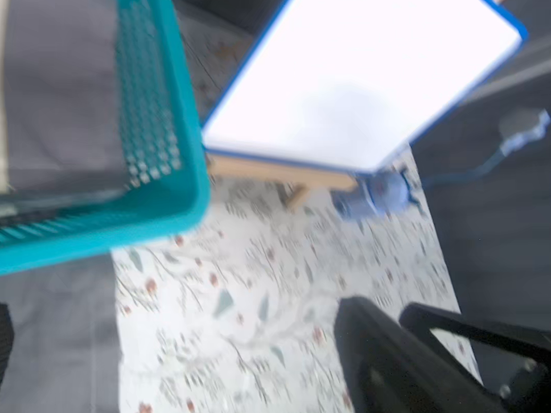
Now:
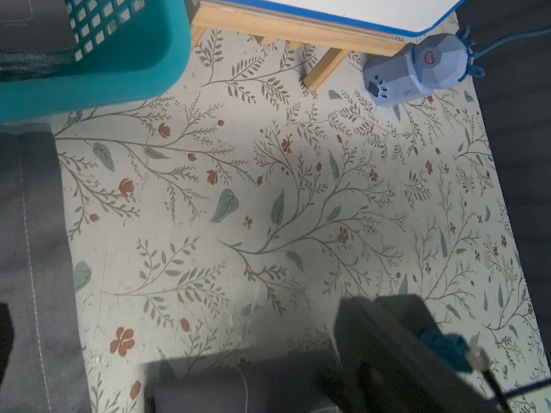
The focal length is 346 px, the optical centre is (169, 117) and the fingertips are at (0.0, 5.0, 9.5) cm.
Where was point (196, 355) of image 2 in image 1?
out of view
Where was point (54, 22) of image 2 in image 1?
[118, 166]
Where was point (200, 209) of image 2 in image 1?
[203, 305]
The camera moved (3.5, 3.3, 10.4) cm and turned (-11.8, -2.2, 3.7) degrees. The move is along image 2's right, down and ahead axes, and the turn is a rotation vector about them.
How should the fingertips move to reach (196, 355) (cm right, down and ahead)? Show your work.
Same point in image 1: out of view, so can't triangulate
Depth by eye ≈ 24.6 cm
Right of the camera ≈ 1.9 cm
Down from the camera ≈ 15.8 cm
Offset = (right, down, depth) − fingertips = (1.9, 15.8, 24.6) − (0.0, 5.0, 9.5) = (1.9, 10.8, 15.1) cm
Would closing now pinch that exact spot? no
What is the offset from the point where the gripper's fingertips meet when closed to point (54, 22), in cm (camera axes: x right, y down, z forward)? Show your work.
Same point in image 1: (118, 166)
Lens distortion: small
Corrected for the turn = (118, 166) rotated by (11.8, 2.2, -3.7) degrees = (133, 97)
Disparity in x = 133 − 54 = 79 px
Pixels from centre = 133 − 169 = -36 px
Depth = (focal length × move right − pixels from centre × move ahead) / disparity = (346 × 3.5 − (-36) × 10.4) / 79 = (1211 − (-374.4)) / 79 = 1585.4 / 79 = 20.1 cm
Right of the camera ≈ -6.6 cm
Down from the camera ≈ -5.2 cm
Offset = (right, down, depth) − fingertips = (-6.6, -5.2, 20.1) − (0.0, 5.0, 9.5) = (-6.6, -10.2, 10.6) cm
Would closing now pinch that exact spot? no
